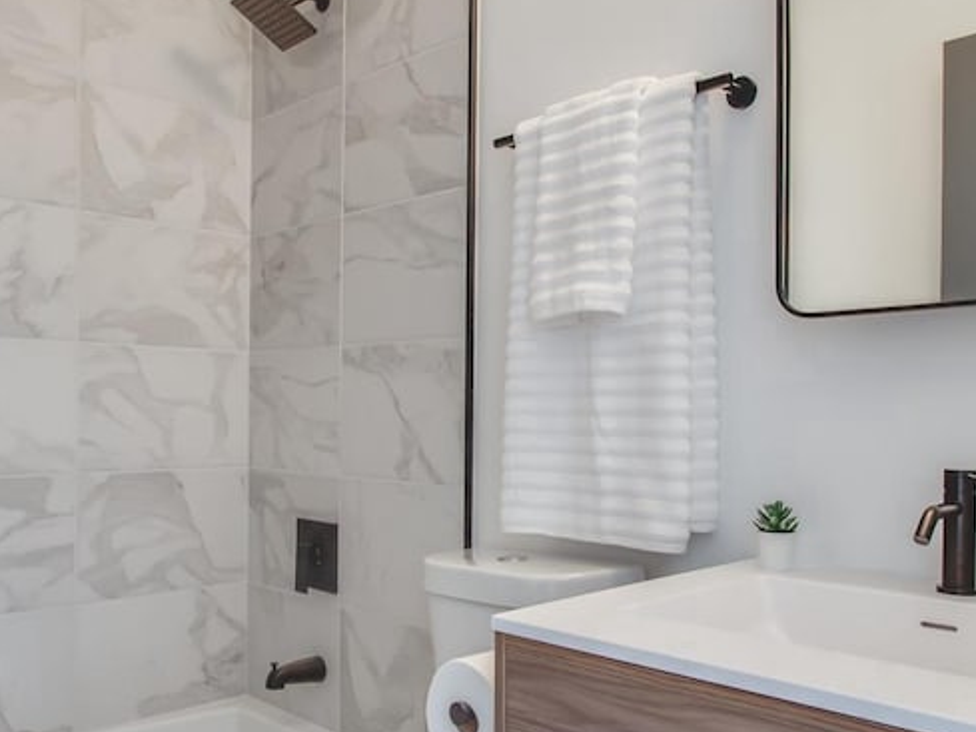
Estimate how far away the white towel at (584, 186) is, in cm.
144.4
